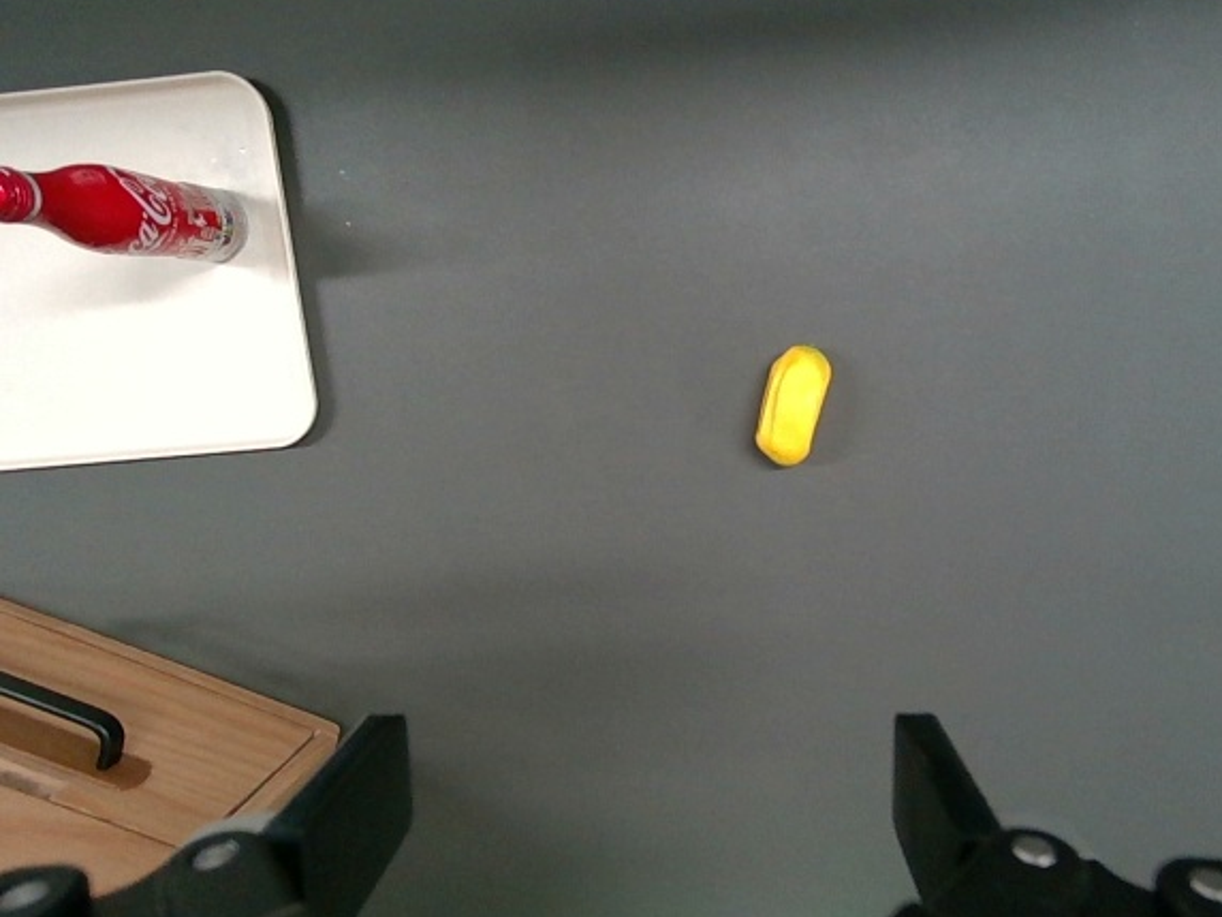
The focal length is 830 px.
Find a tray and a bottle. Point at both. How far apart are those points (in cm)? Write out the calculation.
Tray: pixel (150, 372), depth ≈ 61.0 cm
Bottle: pixel (129, 212), depth ≈ 48.2 cm
Difference across the image ≈ 11.0 cm
Depth difference = 61.0 - 48.2 = 12.8 cm
Straight-line distance = √(difference across the image² + depth difference²) = √(11.0² + 12.8²) = 16.9 cm
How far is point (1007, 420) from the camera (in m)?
0.596
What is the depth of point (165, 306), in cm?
60.2
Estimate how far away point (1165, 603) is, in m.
0.616
